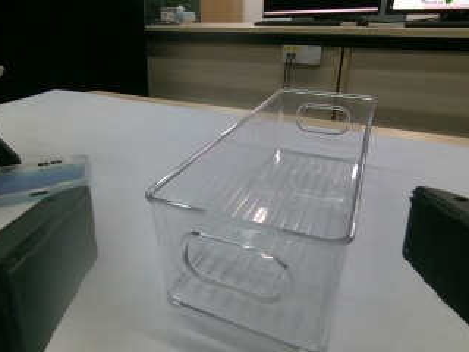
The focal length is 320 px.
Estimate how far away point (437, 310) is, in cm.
18.3
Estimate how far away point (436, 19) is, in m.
1.427
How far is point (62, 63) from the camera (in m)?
1.174
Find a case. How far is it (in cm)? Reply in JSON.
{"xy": [255, 203], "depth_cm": 28.6}
